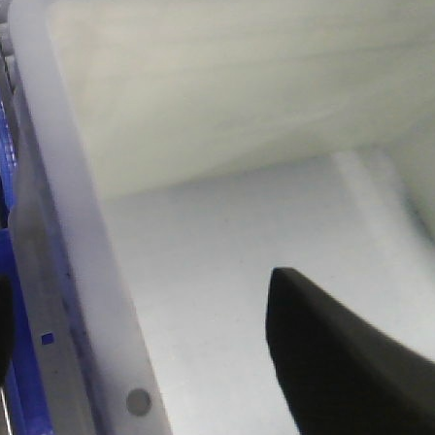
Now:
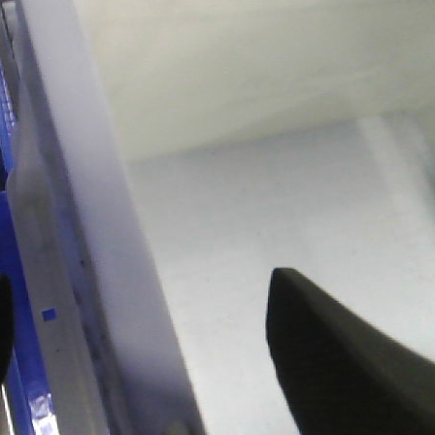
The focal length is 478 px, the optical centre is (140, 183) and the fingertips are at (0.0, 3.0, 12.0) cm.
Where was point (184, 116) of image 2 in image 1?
[164, 155]
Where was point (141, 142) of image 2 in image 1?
[125, 179]
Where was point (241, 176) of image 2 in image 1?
[223, 208]
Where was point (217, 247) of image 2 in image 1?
[202, 274]
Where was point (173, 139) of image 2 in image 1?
[155, 176]
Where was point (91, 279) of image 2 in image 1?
[76, 288]
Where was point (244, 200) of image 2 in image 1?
[226, 230]
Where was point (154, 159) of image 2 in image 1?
[139, 195]
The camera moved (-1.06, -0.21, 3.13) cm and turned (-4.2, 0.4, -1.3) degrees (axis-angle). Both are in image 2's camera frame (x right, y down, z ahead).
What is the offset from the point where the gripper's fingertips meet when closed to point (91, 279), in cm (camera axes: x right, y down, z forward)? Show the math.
Same point in image 1: (76, 288)
Lens distortion: small
Without the rotation = (76, 288) rotated by (4.2, -0.4, 1.3) degrees = (72, 250)
Disparity in y = 250 - 279 = -29 px
Pixels from centre = 250 - 183 = 67 px
Depth = (focal length * move down - pixels from centre * move ahead) / disparity = (478 * (-0.21) - 67 * 3.13) / (-29) = (-100.38 - 209.71) / (-29) = -310.09 / (-29) = 10.7 cm
Right of the camera = (x - centre x) * depth / focal length = (91 - 140) * 10.7 / 478 = -1.1 cm
Down from the camera = (y - centre y) * depth / focal length = (279 - 183) * 10.7 / 478 = 2.1 cm
Offset = (right, down, depth) - fingertips = (-1.1, 2.1, 10.7) - (0.0, 3.0, 12.0) = (-1.1, -0.9, -1.3) cm
Would the fingertips close on that exact spot? maybe
